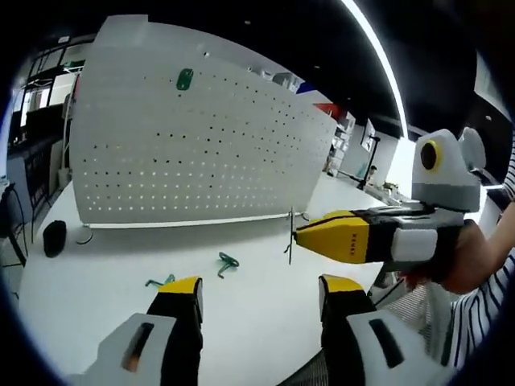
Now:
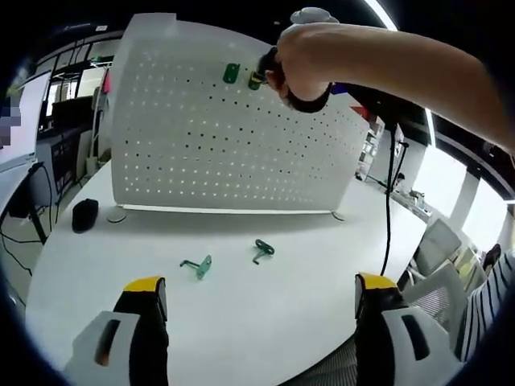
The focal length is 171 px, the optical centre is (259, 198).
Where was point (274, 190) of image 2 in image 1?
[237, 198]
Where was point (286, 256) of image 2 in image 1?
[252, 268]
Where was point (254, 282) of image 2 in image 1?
[221, 298]
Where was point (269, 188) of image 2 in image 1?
[232, 196]
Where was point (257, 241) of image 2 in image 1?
[221, 254]
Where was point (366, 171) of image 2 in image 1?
[337, 167]
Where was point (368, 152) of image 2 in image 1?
[338, 147]
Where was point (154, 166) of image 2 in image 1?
[115, 183]
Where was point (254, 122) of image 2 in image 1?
[212, 130]
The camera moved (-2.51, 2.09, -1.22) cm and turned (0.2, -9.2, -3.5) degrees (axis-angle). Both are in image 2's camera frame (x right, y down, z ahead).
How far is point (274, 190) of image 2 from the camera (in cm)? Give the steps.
Same point in image 1: (237, 198)
Lens distortion: small
Corrected for the turn = (237, 198) rotated by (-0.2, 9.2, 3.5) degrees = (265, 198)
Parallax in x = 265 - 274 = -9 px, too small to triangulate
Depth by eye ≈ 44.8 cm
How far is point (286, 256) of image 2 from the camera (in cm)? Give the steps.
Same point in image 1: (252, 268)
Lens distortion: small
Corrected for the turn = (252, 268) rotated by (-0.2, 9.2, 3.5) degrees = (275, 269)
Parallax in y = 269 - 256 = 13 px
Pixels from centre = 269 - 198 = 71 px
Depth = (focal length * move down - pixels from centre * move ahead) / parallax = (171 * 2.09 - 71 * (-1.22)) / 13 = (357.39 - (-86.62)) / 13 = 444.01 / 13 = 34.2 cm
